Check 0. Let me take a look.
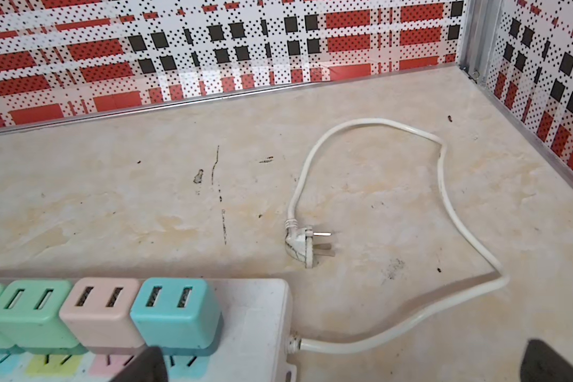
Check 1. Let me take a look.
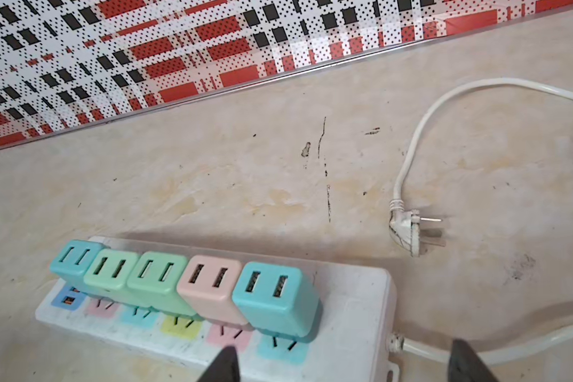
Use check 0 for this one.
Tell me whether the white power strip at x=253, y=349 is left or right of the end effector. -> left
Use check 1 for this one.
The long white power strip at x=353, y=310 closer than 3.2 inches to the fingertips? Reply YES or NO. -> NO
